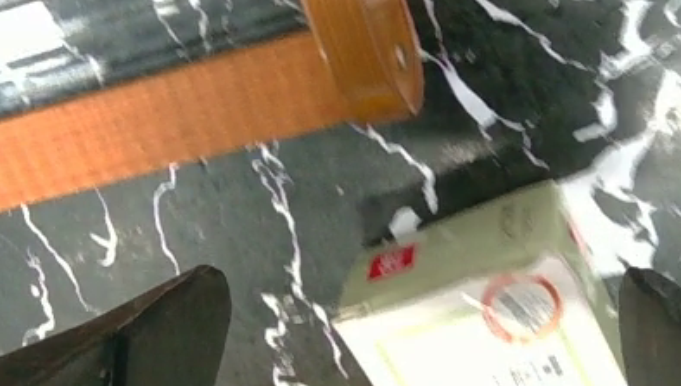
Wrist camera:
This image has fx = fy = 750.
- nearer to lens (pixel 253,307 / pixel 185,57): Pixel 185,57.
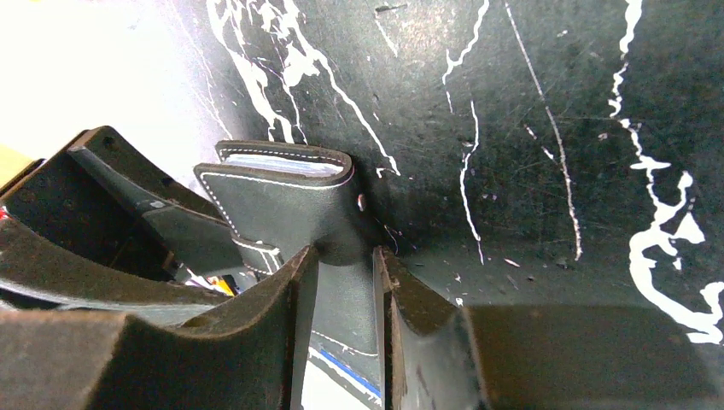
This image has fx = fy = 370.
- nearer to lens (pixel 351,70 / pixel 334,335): Pixel 351,70.
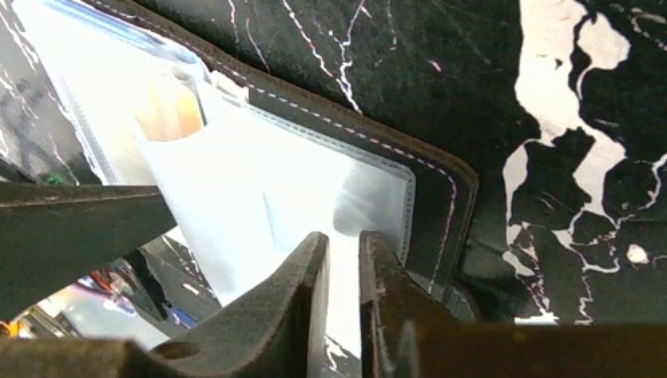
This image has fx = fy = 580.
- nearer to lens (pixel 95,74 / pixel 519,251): Pixel 519,251.
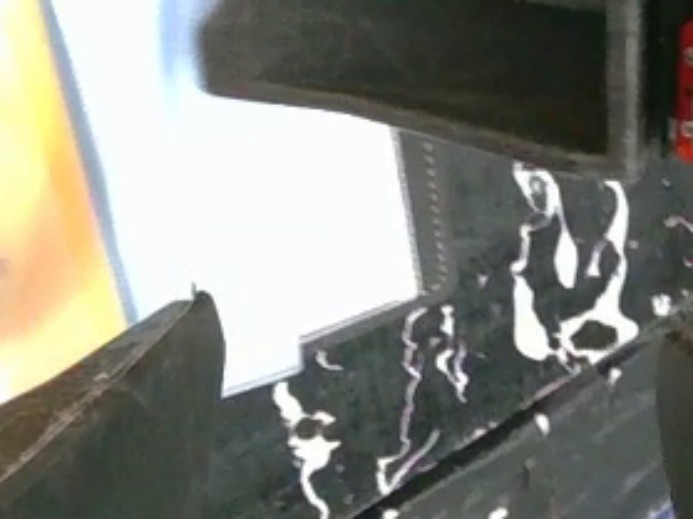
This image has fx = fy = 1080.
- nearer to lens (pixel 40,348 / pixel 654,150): Pixel 654,150.
